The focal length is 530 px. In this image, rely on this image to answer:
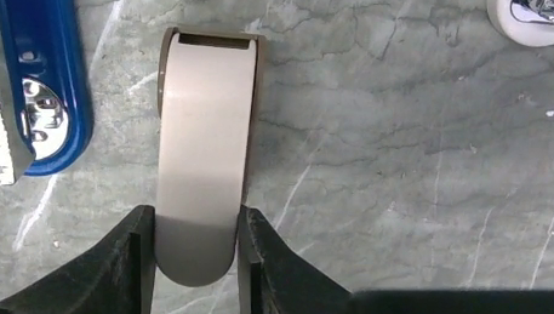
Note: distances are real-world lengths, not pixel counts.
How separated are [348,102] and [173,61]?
0.061m

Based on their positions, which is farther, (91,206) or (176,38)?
(91,206)

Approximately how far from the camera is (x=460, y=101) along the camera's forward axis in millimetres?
169

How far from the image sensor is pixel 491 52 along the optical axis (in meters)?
0.163

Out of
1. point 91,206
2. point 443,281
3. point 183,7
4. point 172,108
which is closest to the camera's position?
point 172,108

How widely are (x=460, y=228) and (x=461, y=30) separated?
2.76 inches

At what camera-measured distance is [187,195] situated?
13.2 centimetres

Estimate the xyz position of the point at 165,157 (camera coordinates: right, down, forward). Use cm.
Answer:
(-2.8, 0.0, 12.9)

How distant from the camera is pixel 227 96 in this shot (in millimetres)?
129

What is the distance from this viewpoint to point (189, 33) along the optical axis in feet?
0.447

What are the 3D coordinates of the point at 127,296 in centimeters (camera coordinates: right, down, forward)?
(-2.9, 2.7, 9.9)

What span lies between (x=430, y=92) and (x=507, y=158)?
36mm

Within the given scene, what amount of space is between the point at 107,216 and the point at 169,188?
60mm

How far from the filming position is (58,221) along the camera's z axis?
0.591 feet

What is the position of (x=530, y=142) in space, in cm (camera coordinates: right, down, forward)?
(8.0, -0.5, 17.7)

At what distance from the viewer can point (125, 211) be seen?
7.08 inches

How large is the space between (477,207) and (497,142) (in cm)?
2.5

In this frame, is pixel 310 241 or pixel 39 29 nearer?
pixel 39 29

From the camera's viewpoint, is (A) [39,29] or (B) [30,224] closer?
(A) [39,29]

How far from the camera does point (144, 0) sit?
14.8 centimetres

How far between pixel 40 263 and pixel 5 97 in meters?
0.085

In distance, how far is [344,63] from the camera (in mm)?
161

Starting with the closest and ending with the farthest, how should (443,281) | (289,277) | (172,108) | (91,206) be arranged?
(289,277), (172,108), (91,206), (443,281)
